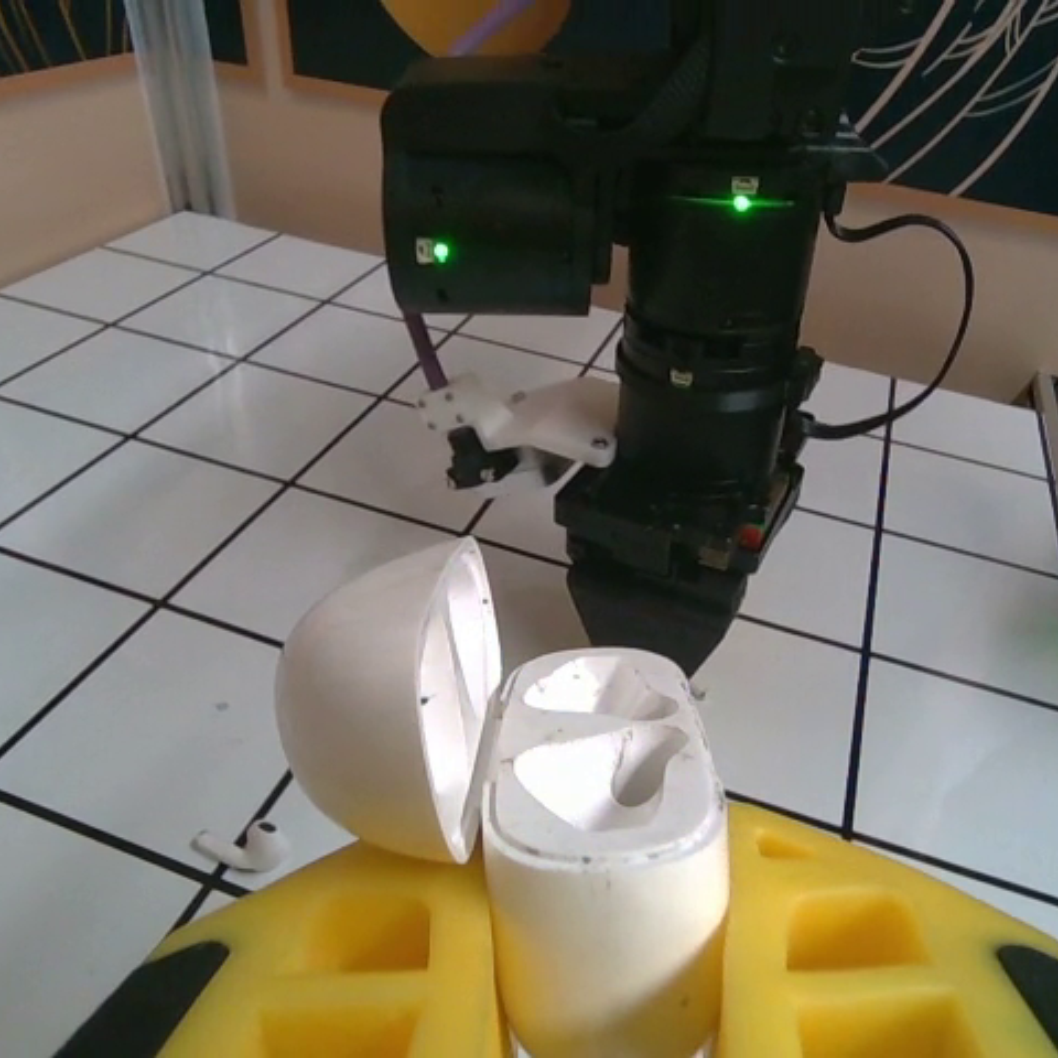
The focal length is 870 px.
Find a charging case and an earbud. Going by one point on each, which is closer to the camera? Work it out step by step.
Charging case: pixel (571, 761), depth ≈ 7.8 cm
Earbud: pixel (267, 847), depth ≈ 29.0 cm
Compare the depths: 7.8 < 29.0
Answer: charging case
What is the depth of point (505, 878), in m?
0.07
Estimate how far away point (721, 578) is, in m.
0.29
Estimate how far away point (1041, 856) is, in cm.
32.2
